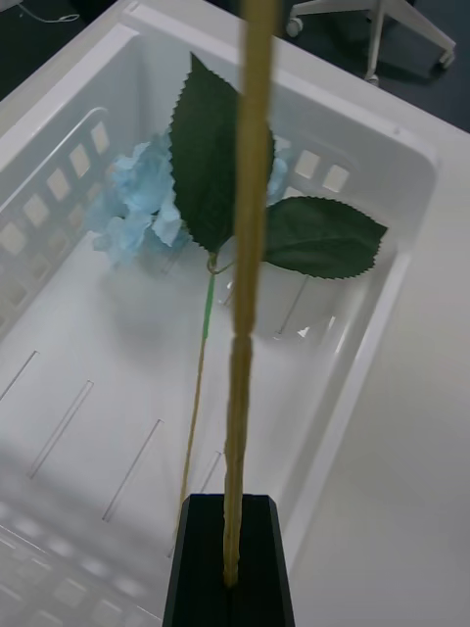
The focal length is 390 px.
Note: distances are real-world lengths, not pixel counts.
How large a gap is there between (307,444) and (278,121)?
235mm

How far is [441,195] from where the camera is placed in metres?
0.398

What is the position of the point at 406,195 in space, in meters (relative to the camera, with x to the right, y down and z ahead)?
(0.127, -0.086, 0.278)

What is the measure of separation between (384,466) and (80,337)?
0.255 metres

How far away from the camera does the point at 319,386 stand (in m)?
0.299

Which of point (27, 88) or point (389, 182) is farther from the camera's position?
point (27, 88)

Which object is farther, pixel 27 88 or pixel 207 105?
pixel 27 88

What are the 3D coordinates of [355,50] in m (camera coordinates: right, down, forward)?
(0.486, -1.041, 1.500)

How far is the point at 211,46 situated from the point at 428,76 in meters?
1.640

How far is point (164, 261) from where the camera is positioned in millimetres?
322

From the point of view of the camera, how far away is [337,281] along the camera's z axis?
33.3 centimetres

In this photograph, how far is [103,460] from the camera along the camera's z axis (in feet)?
0.873

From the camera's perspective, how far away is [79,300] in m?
0.302

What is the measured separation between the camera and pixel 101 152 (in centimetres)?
29.1

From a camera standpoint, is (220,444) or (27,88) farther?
(27,88)

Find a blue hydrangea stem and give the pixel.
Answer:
(249,244)

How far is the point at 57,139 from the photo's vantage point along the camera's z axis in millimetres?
247

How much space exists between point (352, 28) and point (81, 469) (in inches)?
74.40
